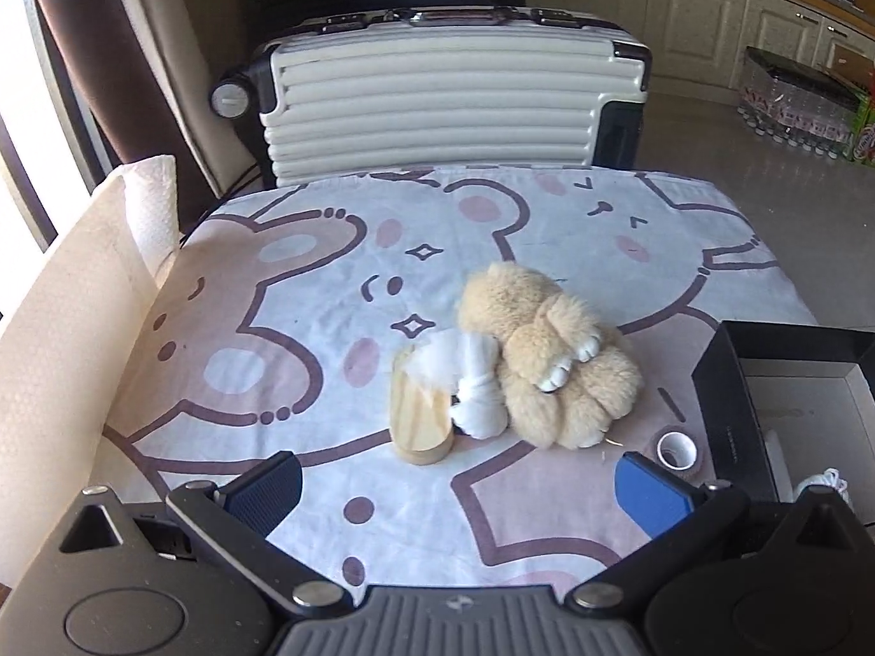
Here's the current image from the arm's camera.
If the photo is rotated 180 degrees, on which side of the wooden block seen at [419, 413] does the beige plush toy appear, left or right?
left
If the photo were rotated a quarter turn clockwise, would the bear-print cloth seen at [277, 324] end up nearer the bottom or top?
top
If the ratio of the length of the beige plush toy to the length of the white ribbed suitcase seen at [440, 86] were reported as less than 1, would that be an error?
no
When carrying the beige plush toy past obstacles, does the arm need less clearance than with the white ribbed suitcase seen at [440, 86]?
yes
